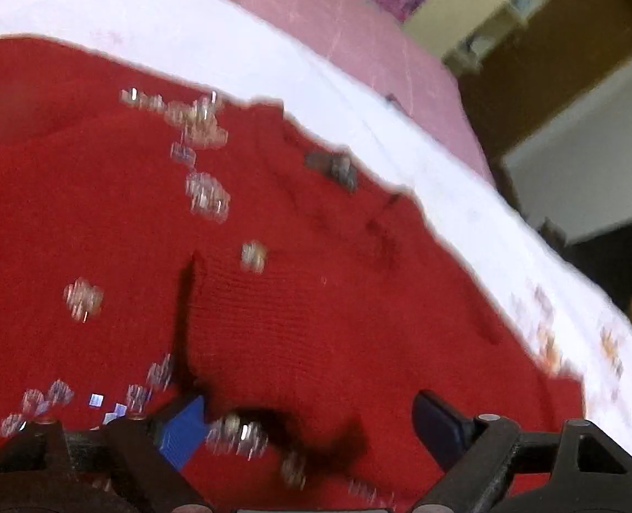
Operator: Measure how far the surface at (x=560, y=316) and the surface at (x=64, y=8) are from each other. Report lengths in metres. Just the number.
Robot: 0.556
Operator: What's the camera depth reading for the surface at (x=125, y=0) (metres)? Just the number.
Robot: 0.247
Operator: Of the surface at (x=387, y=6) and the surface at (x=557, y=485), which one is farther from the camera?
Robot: surface at (x=387, y=6)
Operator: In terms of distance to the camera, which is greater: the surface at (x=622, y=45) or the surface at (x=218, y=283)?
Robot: surface at (x=622, y=45)
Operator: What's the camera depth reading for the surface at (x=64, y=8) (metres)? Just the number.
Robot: 0.205
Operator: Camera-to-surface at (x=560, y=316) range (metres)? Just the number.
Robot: 0.416
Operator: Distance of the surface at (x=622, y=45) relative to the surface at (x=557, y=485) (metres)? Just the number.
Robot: 3.787
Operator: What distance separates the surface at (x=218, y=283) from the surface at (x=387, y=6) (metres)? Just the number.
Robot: 2.564
